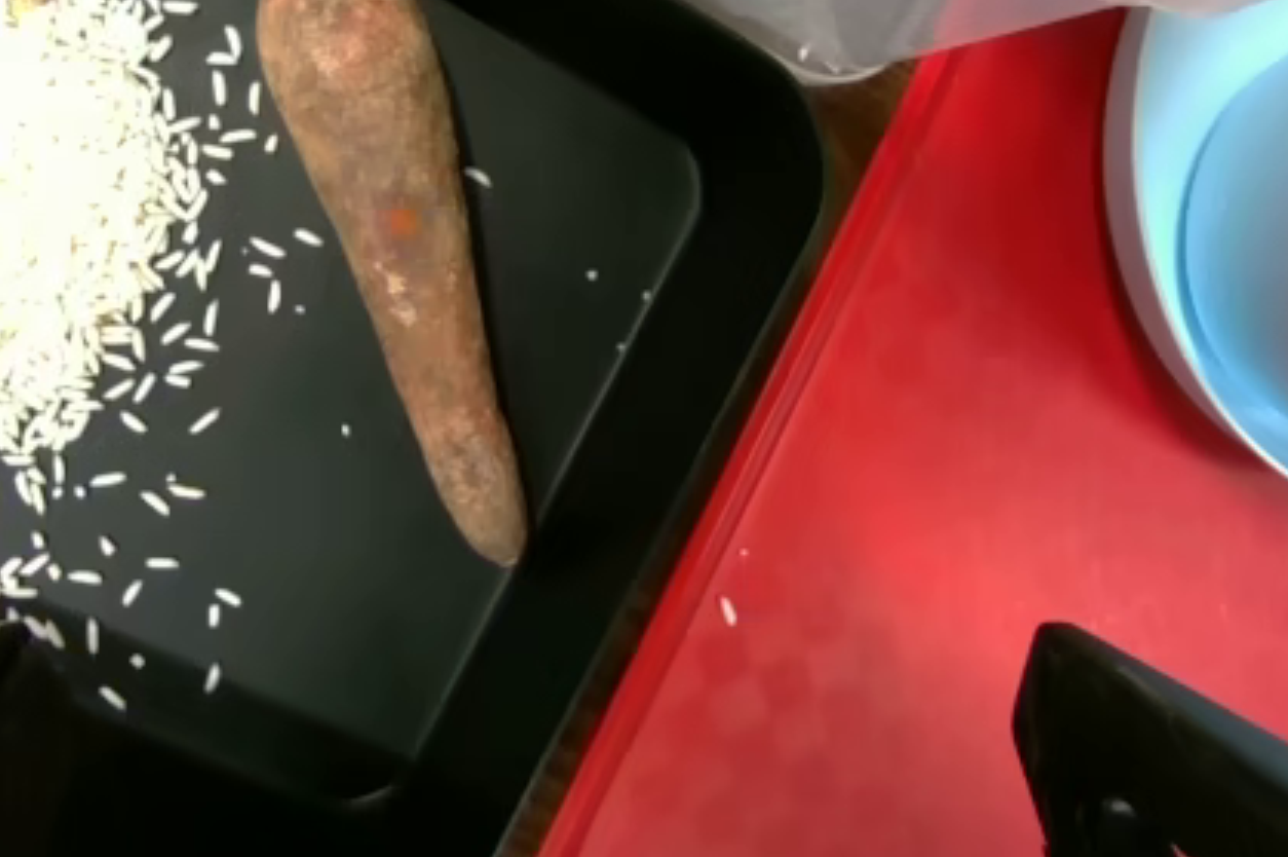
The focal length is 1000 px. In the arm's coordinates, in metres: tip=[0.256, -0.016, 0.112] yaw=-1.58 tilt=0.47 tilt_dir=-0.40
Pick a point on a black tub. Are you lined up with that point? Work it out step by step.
Black tub: pixel (405, 658)
Where the gripper would land: (431, 477)
Offset right in the image ≈ -0.004 m
Offset up in the image ≈ -0.041 m
Image right, in the arm's axes = (cos(yaw), sin(yaw)) = (cos(-1.58), sin(-1.58)) = (-0.009, -1.000)
Image up, in the arm's axes = (-sin(yaw), cos(yaw)) = (1.000, -0.009)
Move = offset right × image right + offset up × image up = -0.004 × (-0.009, -1.000) + (-0.041) × (1.000, -0.009) = (-0.041, 0.004) m
Target = tip + move = (0.256, -0.016) + (-0.041, 0.004) = (0.215, -0.012) m
Distance to move = √((-0.041)² + 0.004²) = 0.041 m
Lined up (within 0.02 m)? 0.041 ≥ 0.02, so no
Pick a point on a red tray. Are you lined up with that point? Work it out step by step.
Red tray: pixel (981, 488)
Where the gripper would land: (431, 477)
Offset right in the image ≈ 0.134 m
Offset up in the image ≈ -0.008 m
Image right, in the arm's axes = (cos(yaw), sin(yaw)) = (cos(-1.58), sin(-1.58)) = (-0.009, -1.000)
Image up, in the arm's axes = (-sin(yaw), cos(yaw)) = (1.000, -0.009)
Move = offset right × image right + offset up × image up = 0.134 × (-0.009, -1.000) + (-0.008) × (1.000, -0.009) = (-0.009, -0.134) m
Target = tip + move = (0.256, -0.016) + (-0.009, -0.134) = (0.247, -0.150) m
Distance to move = √((-0.009)² + (-0.134)²) = 0.134 m
Lined up (within 0.02 m)? 0.134 ≥ 0.02, so no
